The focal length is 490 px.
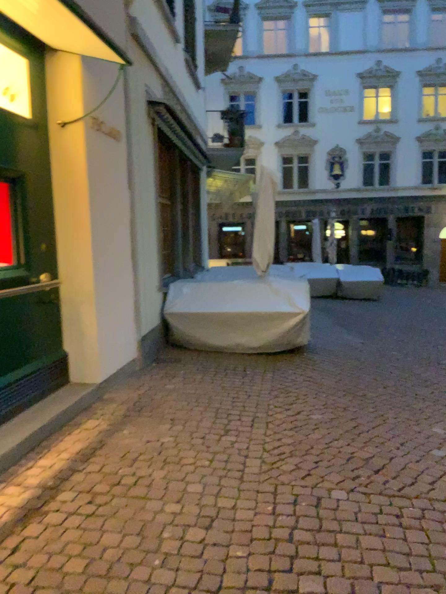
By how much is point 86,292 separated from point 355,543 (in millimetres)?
2951

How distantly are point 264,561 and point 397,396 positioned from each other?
9.06 ft

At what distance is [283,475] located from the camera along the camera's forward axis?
9.68 ft

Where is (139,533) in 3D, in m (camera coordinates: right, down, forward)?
(-0.39, 1.14, 2.32)

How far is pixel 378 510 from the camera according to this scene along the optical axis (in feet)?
8.46

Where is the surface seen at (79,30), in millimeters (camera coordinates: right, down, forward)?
(-976, -1778, 3377)

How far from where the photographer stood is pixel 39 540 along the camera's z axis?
2.25 meters

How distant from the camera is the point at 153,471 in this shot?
116 inches

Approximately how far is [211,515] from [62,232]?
2.72 m

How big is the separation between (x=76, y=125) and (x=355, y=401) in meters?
3.39

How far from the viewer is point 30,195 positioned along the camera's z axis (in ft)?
12.4

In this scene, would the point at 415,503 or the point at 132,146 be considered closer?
the point at 415,503

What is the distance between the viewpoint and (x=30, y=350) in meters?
3.74

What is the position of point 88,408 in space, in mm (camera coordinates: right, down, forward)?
(-1076, 950, 3982)

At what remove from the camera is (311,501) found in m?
2.66

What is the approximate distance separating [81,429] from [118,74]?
319cm

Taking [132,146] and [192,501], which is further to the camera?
[132,146]

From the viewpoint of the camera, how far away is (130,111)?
486 centimetres

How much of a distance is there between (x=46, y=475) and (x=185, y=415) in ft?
4.31

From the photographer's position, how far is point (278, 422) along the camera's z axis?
12.6ft
